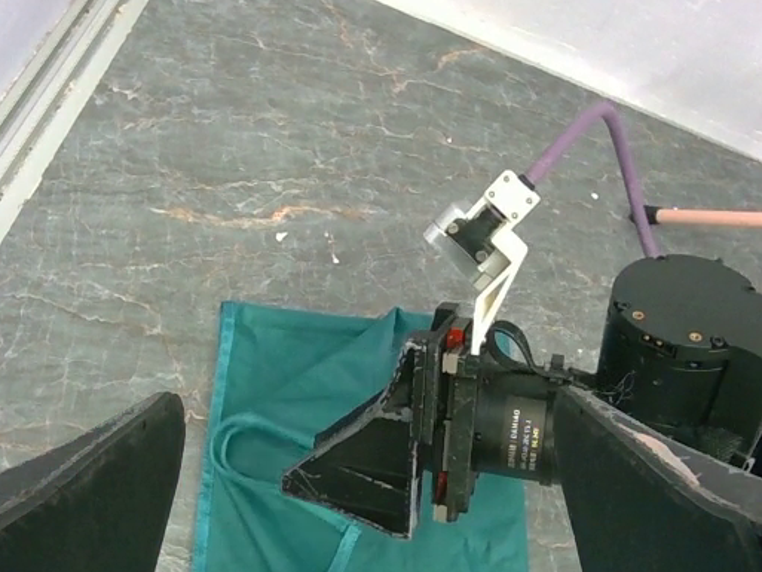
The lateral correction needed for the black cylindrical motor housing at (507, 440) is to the right.
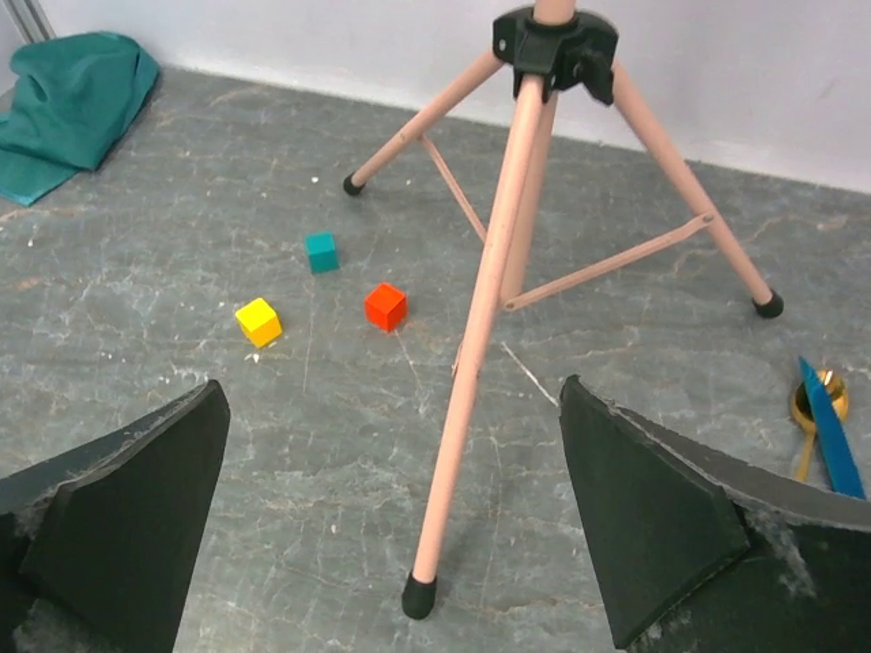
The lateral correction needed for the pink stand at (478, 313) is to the right.
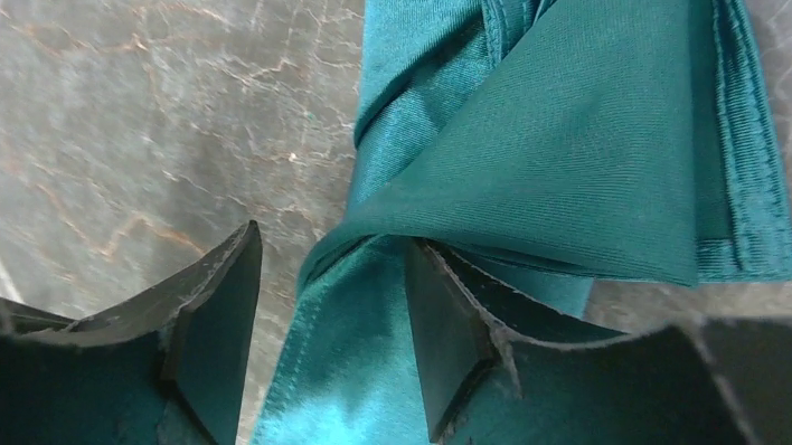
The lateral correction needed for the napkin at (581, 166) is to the right.
